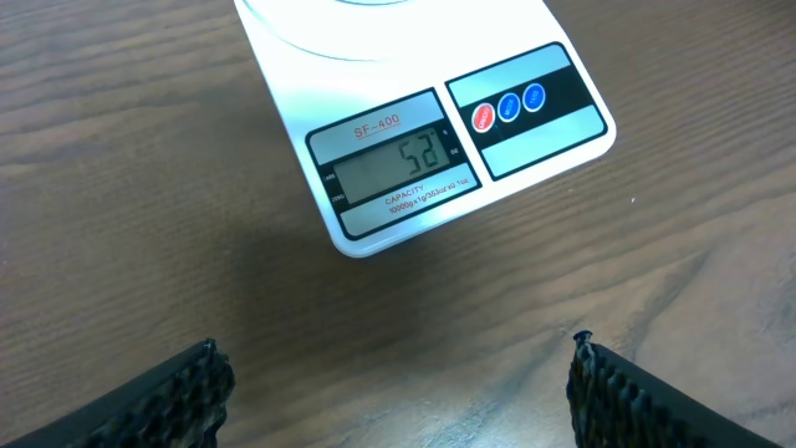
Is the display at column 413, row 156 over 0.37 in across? yes
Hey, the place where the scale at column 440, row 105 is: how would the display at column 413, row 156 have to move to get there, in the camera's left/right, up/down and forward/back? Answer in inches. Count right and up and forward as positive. [0.5, 1.0, 0.2]
